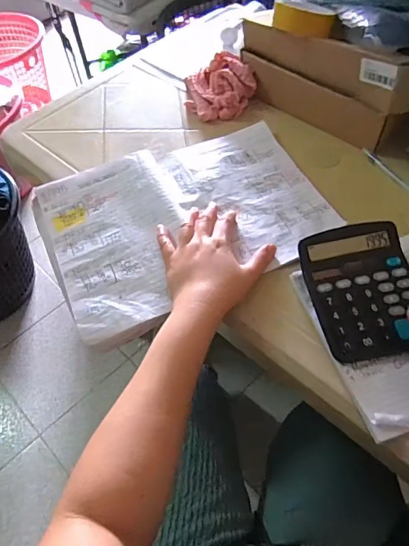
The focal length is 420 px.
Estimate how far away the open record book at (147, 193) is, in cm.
56.0
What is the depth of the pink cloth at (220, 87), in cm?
68.6
